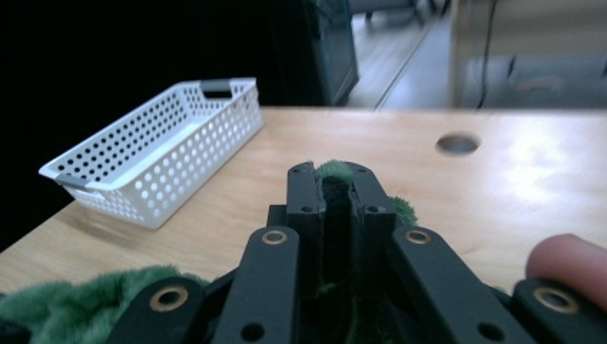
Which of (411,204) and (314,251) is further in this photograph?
(411,204)

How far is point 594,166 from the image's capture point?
0.981 ft

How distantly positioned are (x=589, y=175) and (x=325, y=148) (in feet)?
0.937

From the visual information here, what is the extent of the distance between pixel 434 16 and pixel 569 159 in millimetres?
3122

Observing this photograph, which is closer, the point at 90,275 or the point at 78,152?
the point at 90,275

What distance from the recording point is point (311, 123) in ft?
1.679

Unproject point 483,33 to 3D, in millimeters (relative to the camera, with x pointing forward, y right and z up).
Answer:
(1045, 610, 467)

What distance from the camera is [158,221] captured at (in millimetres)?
393

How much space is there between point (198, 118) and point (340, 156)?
13.41 inches

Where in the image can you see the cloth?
(334, 175)

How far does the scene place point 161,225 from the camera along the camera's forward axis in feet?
1.309

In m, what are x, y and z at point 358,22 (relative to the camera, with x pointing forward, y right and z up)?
(3.358, 0.603, 1.617)

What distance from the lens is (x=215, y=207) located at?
0.405 metres

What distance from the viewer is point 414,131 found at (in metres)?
0.422

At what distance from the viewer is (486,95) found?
1.559 m

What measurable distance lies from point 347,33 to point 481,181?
1.596m

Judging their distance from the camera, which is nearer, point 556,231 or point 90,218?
point 556,231

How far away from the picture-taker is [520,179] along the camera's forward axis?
309mm
